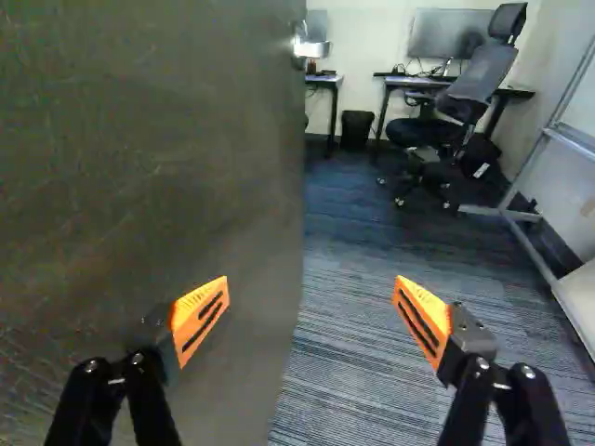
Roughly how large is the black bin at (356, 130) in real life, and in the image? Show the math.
Physical size ≈ 31.2 cm
Edge pixels: (343, 130), (369, 131)
Apparent size = √((369 − 343)² + (131 − 130)²) = 26 px
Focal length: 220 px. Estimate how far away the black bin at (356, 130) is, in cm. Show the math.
Distance from the camera = focal length × physical size / apparent size = 220 × 31.2 / 26 = 264.0 cm
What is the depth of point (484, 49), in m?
1.372
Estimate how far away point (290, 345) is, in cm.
91.2
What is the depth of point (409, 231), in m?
1.523
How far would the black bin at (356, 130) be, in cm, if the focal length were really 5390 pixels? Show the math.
Distance from the camera = focal length × physical size / apparent size = 5390 × 31.2 / 26 = 6468.0 cm
